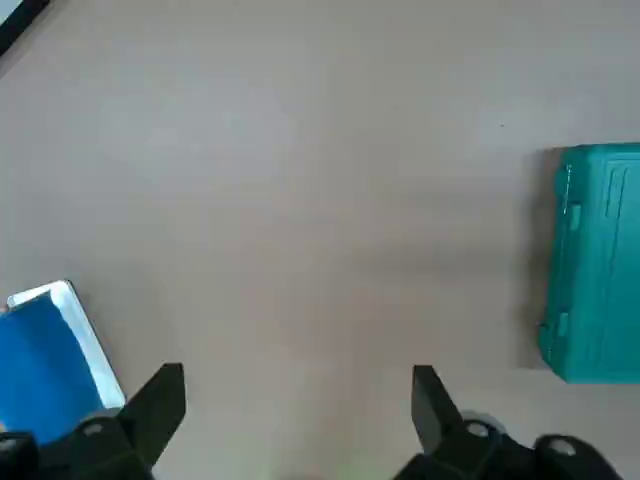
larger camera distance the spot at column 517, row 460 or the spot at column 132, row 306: The spot at column 132, row 306
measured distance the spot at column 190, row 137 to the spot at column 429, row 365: 20.3 inches
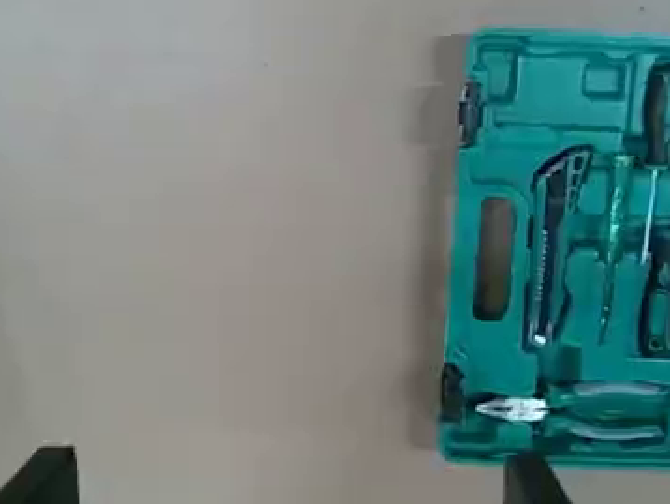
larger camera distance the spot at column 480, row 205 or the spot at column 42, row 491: The spot at column 480, row 205
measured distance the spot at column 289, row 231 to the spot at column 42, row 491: 18.9 inches
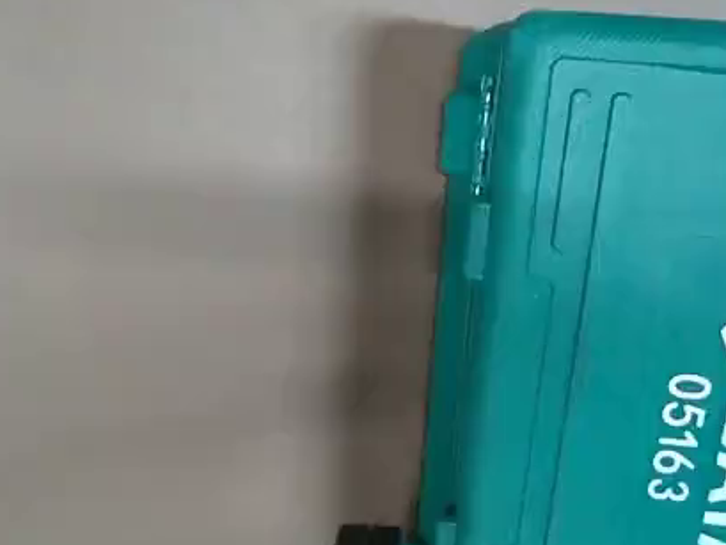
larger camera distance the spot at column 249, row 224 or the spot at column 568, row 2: The spot at column 568, row 2
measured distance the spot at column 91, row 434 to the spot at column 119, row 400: 0.7 inches
